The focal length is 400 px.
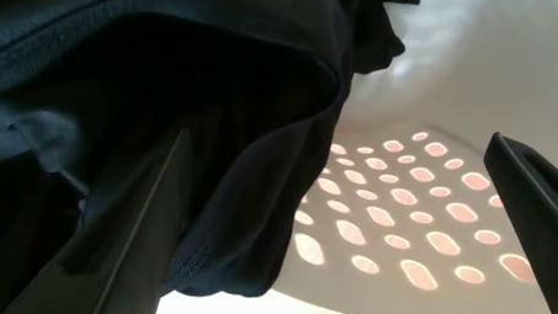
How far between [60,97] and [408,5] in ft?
1.322

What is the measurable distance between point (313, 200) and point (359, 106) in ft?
0.675

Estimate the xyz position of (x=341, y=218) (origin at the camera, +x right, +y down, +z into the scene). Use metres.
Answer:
(0.042, 0.040, 0.262)

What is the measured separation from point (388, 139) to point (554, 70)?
160 millimetres

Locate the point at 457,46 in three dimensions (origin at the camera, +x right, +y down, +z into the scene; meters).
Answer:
(0.203, -0.125, 0.441)

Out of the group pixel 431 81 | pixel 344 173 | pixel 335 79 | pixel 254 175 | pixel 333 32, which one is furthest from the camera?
pixel 431 81

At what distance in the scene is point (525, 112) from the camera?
339 millimetres

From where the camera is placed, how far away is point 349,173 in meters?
0.342

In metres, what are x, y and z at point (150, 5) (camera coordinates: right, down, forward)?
(-0.040, -0.047, 0.131)

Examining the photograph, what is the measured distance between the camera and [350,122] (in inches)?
17.59

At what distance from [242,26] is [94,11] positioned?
47mm

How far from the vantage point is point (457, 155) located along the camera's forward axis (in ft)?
1.132

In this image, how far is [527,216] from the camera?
0.122 metres

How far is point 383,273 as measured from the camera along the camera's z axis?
0.703ft

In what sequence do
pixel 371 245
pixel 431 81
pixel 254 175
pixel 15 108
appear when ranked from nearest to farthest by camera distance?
pixel 15 108 < pixel 254 175 < pixel 371 245 < pixel 431 81

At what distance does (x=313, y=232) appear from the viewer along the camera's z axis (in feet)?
0.766

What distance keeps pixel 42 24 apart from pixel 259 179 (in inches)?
3.27

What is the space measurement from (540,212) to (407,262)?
0.122 meters

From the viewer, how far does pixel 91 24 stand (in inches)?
5.02

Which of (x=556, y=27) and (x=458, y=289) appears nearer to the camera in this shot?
(x=458, y=289)

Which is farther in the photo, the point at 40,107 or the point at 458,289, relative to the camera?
the point at 458,289

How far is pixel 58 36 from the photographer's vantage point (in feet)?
0.414

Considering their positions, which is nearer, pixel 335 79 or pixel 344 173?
pixel 335 79
